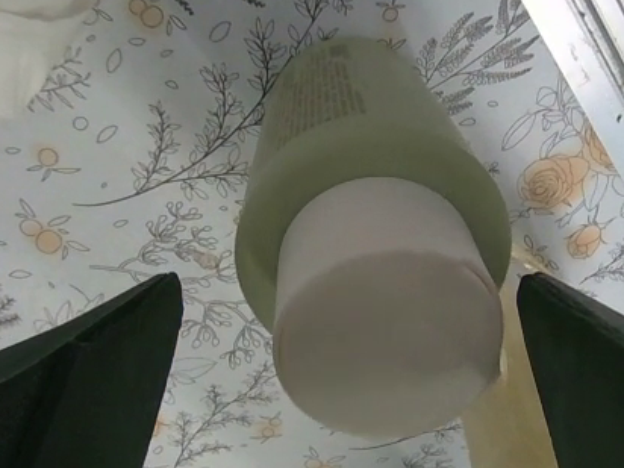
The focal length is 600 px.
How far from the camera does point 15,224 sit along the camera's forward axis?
27.8cm

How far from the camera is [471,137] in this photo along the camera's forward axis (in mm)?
257

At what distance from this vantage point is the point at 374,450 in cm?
34.7

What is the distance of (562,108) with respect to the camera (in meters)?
0.251

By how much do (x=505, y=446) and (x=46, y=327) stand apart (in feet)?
0.760

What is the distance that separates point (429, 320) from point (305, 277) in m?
0.024

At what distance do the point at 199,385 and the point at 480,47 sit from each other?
0.724 feet

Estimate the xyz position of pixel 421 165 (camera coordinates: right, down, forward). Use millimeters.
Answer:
(25, -16, 134)

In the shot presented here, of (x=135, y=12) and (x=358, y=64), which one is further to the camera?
(x=135, y=12)

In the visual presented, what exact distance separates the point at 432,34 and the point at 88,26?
137 millimetres

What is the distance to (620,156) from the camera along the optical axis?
0.276 meters

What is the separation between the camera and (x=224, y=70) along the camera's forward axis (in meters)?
0.244

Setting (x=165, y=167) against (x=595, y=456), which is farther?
(x=165, y=167)

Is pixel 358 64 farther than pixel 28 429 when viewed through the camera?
Yes

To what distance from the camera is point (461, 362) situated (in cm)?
11.5

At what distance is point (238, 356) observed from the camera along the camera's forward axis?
0.314 meters

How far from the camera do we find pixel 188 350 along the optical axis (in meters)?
0.312

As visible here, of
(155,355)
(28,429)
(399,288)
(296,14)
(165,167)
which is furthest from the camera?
(165,167)

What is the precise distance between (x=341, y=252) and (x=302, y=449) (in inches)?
10.42

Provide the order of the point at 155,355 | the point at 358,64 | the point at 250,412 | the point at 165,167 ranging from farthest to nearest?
the point at 250,412 → the point at 165,167 → the point at 358,64 → the point at 155,355

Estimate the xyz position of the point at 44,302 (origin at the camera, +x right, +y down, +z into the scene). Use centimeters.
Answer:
(-12.9, 3.3, 29.8)

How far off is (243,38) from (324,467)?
9.70 inches

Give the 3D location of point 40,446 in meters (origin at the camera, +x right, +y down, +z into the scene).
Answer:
(-0.038, 0.030, 0.088)
